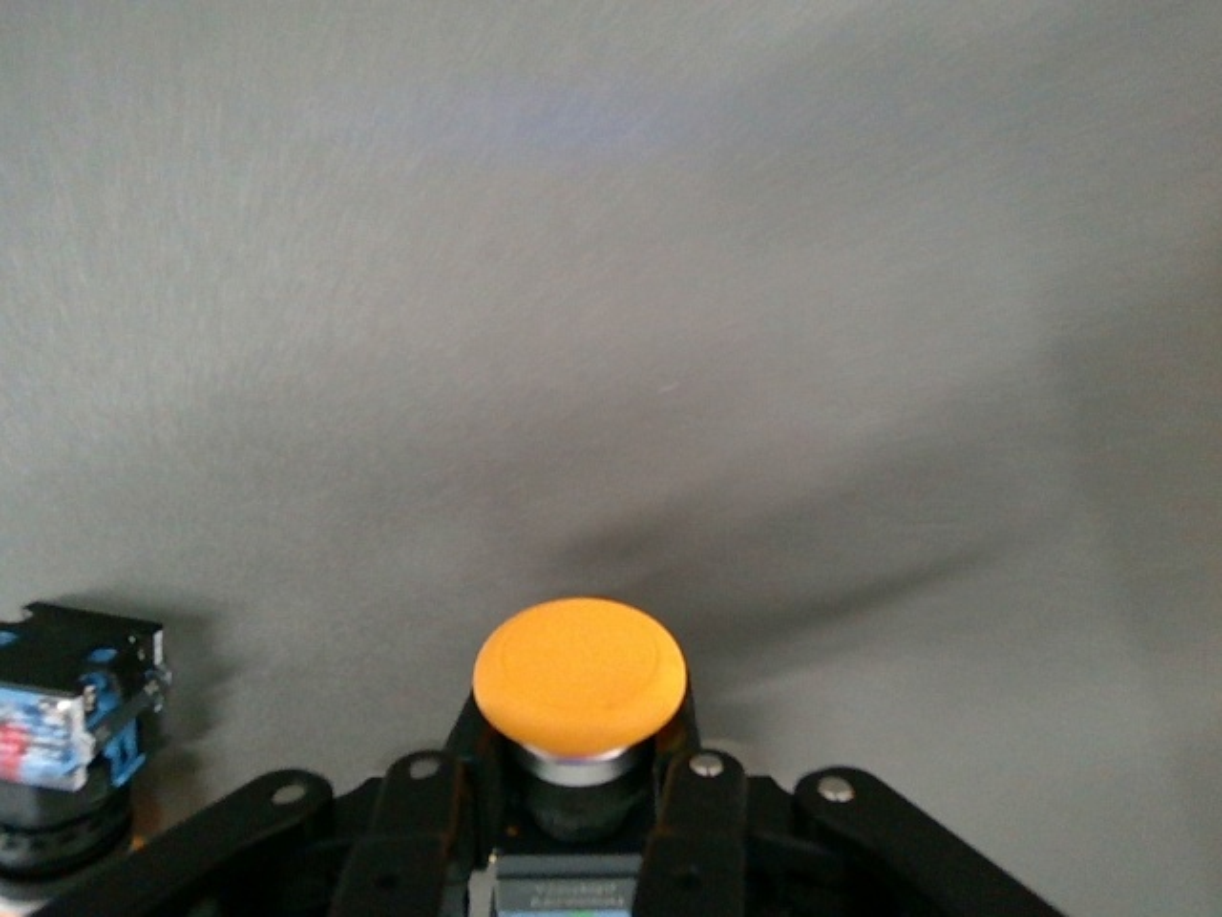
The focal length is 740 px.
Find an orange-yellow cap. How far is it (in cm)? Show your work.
Location: (579, 677)
Endpoints: (474, 677), (686, 677)
Apparent size = 686 − 474 = 212 px
Physical size ≈ 4.0 cm
Depth = focal length × physical size ÷ apparent size = 740 × 4.0 ÷ 212 = 14.0 cm
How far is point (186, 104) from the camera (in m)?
0.14
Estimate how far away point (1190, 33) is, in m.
0.13
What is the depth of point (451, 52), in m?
0.13
